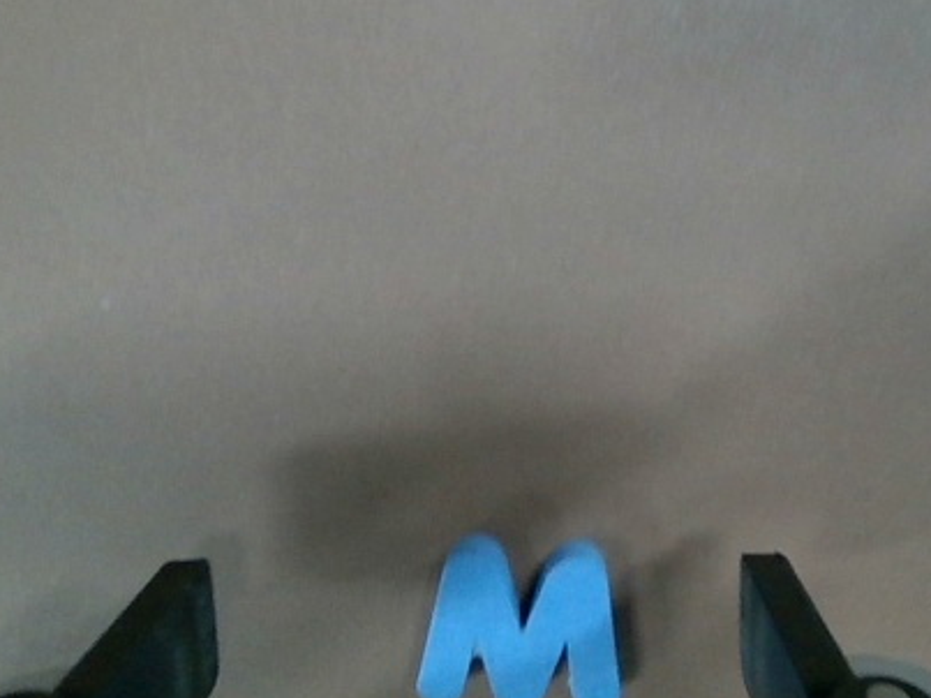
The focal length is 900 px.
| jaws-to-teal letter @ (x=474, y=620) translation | 0.2 cm left; 1.3 cm down; 0.6 cm forward |
